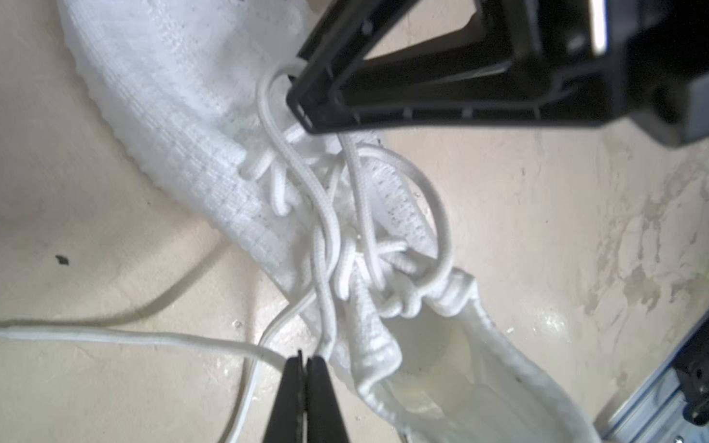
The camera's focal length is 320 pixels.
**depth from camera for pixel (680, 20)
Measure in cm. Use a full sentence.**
Seen from the camera, pixel (680, 20) lies at a depth of 6.9 centimeters.

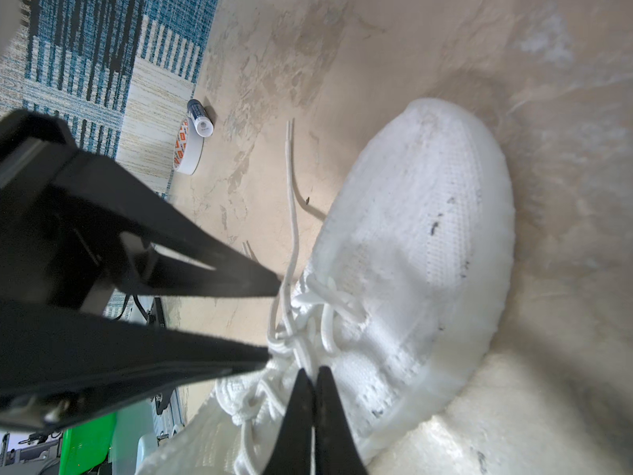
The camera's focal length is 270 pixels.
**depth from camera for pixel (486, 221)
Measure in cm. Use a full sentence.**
Seen from the camera, pixel (486, 221) lies at a depth of 9.8 centimeters.

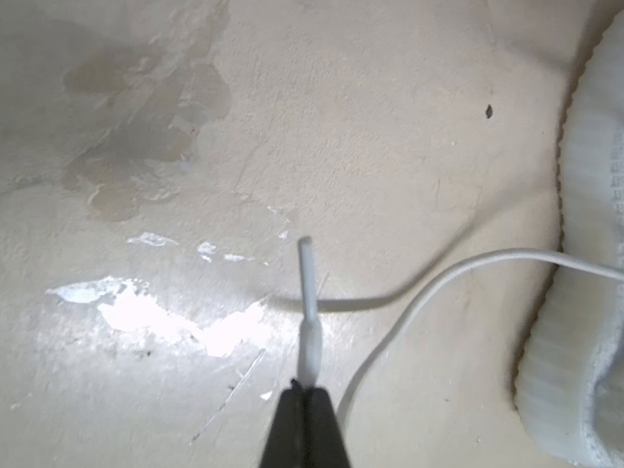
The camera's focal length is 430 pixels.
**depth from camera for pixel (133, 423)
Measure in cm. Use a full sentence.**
Seen from the camera, pixel (133, 423) lies at a depth of 16.3 centimeters.

